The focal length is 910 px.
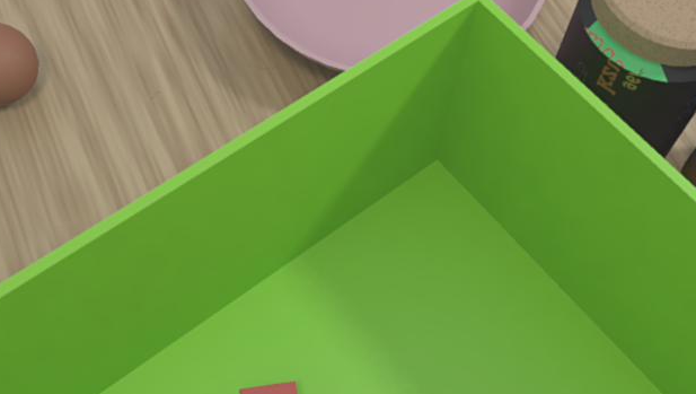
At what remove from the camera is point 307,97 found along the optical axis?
31.7 cm

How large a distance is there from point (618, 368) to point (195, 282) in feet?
0.615

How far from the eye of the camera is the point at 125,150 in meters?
0.443

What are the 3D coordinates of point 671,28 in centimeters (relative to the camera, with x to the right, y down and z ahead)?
(12.7, -6.6, 35.2)

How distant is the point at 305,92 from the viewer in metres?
0.464

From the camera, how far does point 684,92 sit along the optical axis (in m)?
0.372

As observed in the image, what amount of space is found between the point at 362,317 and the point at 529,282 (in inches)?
3.11

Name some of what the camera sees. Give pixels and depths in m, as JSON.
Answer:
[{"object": "jar", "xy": [657, 29], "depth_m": 0.352}]

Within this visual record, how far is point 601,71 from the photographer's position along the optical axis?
37.8 cm

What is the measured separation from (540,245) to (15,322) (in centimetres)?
22.5

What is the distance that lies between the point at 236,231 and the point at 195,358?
0.232ft

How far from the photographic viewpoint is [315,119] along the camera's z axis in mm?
326

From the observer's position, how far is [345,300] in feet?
1.336

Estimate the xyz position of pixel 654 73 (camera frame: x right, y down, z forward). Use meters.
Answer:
(0.124, -0.050, 0.364)

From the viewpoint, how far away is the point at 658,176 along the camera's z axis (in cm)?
31.4

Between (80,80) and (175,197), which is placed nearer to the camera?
(175,197)
